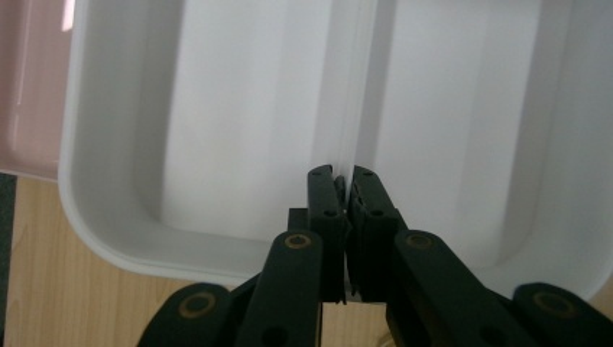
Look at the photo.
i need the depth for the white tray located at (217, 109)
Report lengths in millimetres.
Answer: 168 millimetres
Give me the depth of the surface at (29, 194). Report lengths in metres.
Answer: 0.34 metres
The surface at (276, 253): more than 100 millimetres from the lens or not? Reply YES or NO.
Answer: NO
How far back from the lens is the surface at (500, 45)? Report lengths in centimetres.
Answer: 17 centimetres
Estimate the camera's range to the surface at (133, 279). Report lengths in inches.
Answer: 13 inches
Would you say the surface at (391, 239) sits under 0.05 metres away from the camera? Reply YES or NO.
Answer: NO
